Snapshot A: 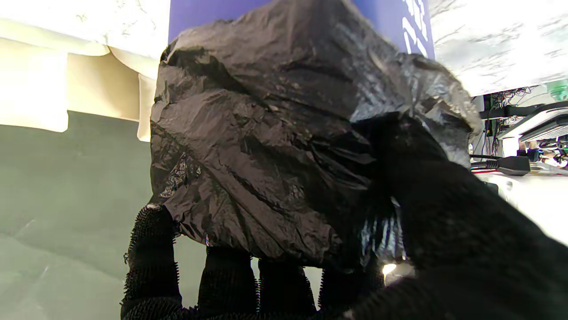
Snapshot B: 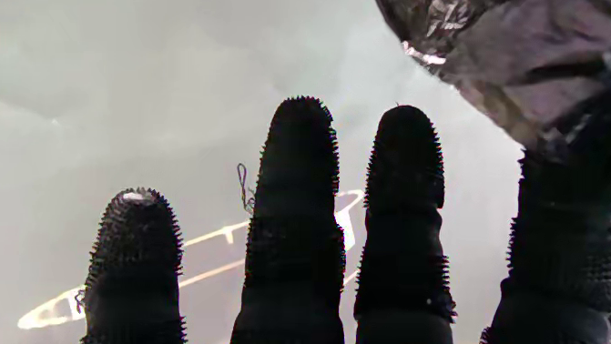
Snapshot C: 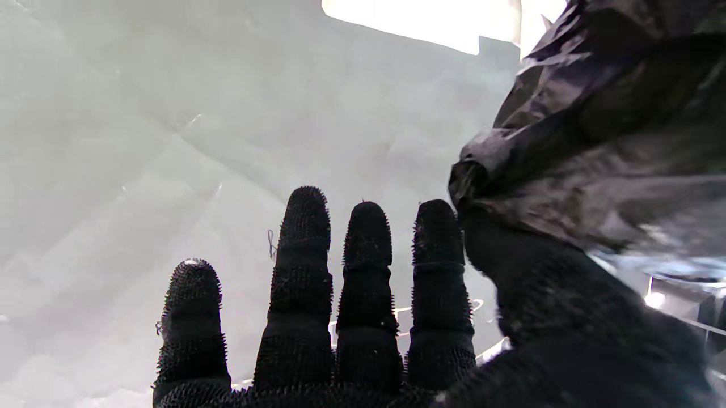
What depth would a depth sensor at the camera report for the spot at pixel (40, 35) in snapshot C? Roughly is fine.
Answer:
Approximately 29 cm
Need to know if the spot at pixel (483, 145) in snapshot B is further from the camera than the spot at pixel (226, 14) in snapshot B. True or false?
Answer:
True
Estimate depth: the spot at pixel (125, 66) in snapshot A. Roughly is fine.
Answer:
Approximately 51 cm
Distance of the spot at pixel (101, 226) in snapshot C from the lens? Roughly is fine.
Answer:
Approximately 32 cm
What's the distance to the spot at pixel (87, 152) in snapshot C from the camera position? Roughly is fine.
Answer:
Approximately 31 cm
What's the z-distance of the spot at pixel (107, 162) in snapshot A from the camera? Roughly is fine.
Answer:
Approximately 47 cm
